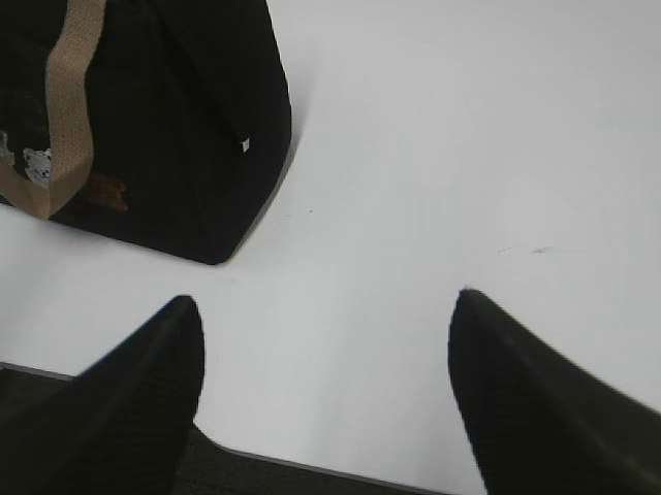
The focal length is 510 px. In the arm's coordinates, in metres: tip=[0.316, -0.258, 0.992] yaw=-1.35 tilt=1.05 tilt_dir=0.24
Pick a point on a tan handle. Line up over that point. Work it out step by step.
Tan handle: pixel (69, 59)
Where the gripper would land: (337, 490)
Offset right in the picture ≈ -0.139 m
Offset up in the picture ≈ 0.190 m
Picture right, in the arm's axes = (cos(yaw), sin(yaw)) = (cos(-1.35), sin(-1.35)) = (0.219, -0.976)
Picture up, in the arm's axes = (-sin(yaw), cos(yaw)) = (0.976, 0.219)
Move = offset right * picture right + offset up * picture up = -0.139 * (0.219, -0.976) + 0.190 * (0.976, 0.219) = (0.155, 0.177) m
Target = tip + move = (0.316, -0.258) + (0.155, 0.177) = (0.471, -0.081) m
Distance to move = sqrt(0.155^2 + 0.177^2) = 0.235 m
Lined up to begin with (within 0.02 m)? 0.235 >= 0.02, so no
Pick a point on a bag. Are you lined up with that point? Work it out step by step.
Bag: pixel (146, 108)
Where the gripper would land: (337, 490)
Offset right in the picture ≈ -0.107 m
Offset up in the picture ≈ 0.188 m
Picture right, in the arm's axes = (cos(yaw), sin(yaw)) = (cos(-1.35), sin(-1.35)) = (0.219, -0.976)
Picture up, in the arm's axes = (-sin(yaw), cos(yaw)) = (0.976, 0.219)
Move = offset right * picture right + offset up * picture up = -0.107 * (0.219, -0.976) + 0.188 * (0.976, 0.219) = (0.160, 0.146) m
Target = tip + move = (0.316, -0.258) + (0.160, 0.146) = (0.476, -0.112) m
Distance to move = sqrt(0.160^2 + 0.146^2) = 0.217 m
Lined up (within 0.02 m)? 0.217 >= 0.02, so no
